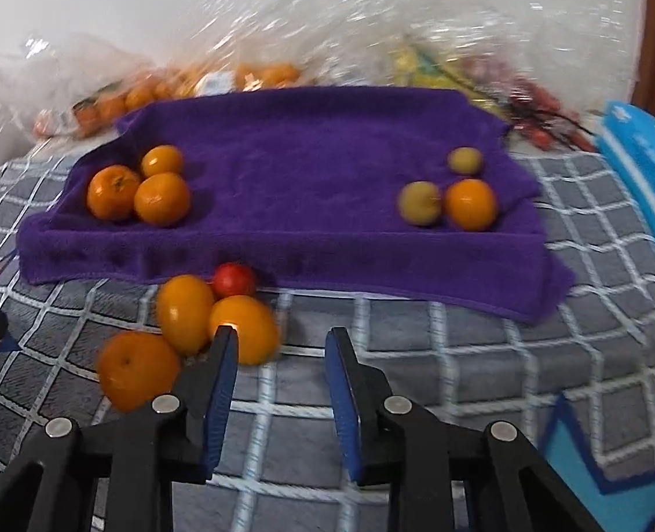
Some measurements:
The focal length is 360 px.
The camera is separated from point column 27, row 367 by 15.5 cm.
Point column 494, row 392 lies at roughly 14.8 cm from the camera.
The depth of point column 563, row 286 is 19.0 cm.
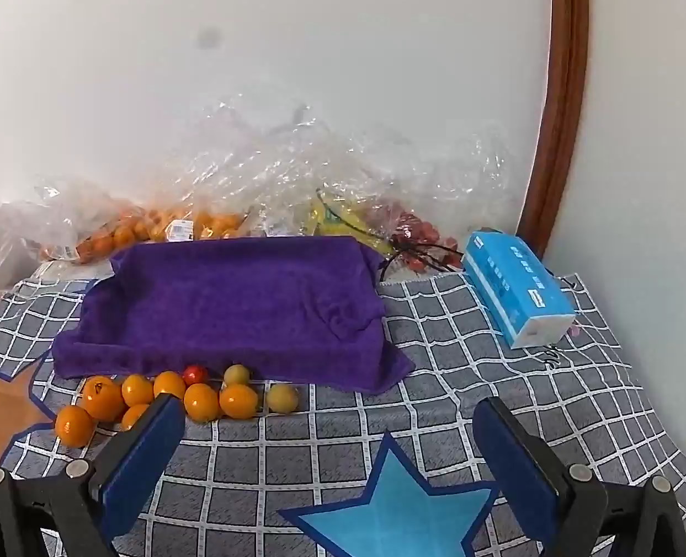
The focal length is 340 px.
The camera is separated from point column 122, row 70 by 40.7 cm.
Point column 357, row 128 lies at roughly 52.6 cm from the camera.
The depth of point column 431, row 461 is 24.3 cm.
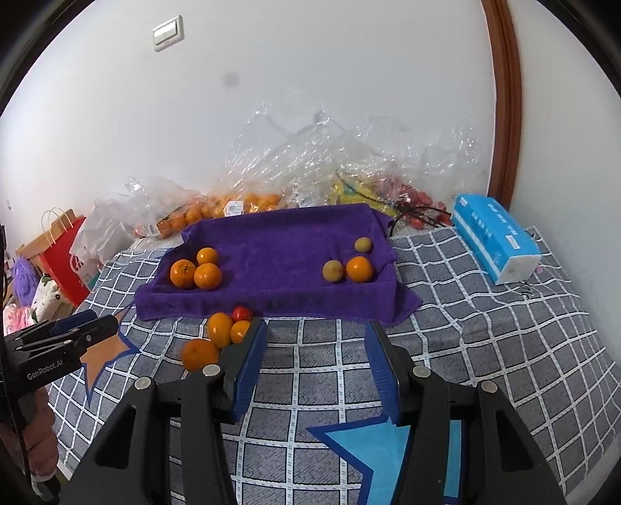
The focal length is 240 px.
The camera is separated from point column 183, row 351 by 21.3 cm.
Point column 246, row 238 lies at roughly 42.2 cm from the camera.
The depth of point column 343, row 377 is 20.7 cm.
